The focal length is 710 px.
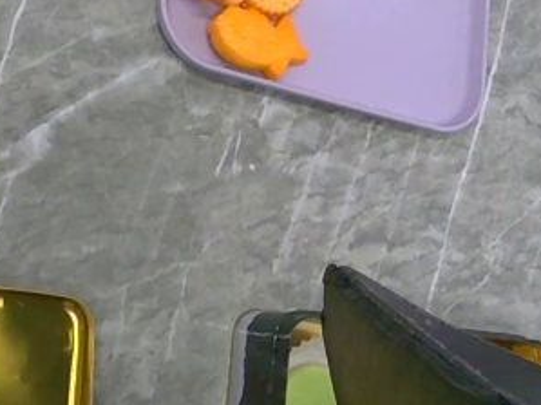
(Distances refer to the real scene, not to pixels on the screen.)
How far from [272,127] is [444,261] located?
0.463 feet

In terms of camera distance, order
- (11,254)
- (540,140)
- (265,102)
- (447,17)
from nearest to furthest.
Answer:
1. (11,254)
2. (265,102)
3. (447,17)
4. (540,140)

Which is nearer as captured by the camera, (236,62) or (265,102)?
(236,62)

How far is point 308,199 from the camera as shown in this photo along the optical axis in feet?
1.373

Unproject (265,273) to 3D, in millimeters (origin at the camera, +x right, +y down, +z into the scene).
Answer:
(-4, 40, 400)

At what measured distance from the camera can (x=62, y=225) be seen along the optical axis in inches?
13.58

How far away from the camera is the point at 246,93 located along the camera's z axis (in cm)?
40.5

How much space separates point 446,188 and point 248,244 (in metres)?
0.145

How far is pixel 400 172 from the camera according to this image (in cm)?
45.3

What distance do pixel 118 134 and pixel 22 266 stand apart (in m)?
0.085

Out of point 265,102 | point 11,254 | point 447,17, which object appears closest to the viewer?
point 11,254

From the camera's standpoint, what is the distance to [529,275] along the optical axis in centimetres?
49.7

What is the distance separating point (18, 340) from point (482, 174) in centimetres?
31.2

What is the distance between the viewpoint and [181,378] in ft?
1.211

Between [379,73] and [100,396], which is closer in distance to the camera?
[100,396]

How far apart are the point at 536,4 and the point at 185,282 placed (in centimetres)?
32.8

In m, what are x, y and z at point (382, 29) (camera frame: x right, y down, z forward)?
(0.068, -0.107, 0.455)

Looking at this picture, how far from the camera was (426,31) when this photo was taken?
47.2 centimetres

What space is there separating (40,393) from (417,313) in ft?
0.845

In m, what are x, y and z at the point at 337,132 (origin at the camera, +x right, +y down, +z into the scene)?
(0.038, -0.041, 0.433)

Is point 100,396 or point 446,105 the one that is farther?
point 446,105

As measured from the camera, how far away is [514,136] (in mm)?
503

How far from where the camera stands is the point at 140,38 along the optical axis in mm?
376
